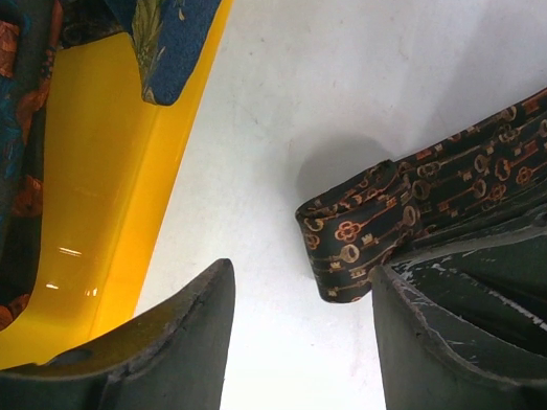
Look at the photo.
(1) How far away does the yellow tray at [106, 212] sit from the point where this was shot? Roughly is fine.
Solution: 0.20 meters
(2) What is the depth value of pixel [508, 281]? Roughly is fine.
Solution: 0.17 meters
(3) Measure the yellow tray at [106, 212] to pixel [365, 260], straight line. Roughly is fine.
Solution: 0.12 meters
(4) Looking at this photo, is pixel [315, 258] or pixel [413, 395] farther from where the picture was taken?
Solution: Pixel [315, 258]
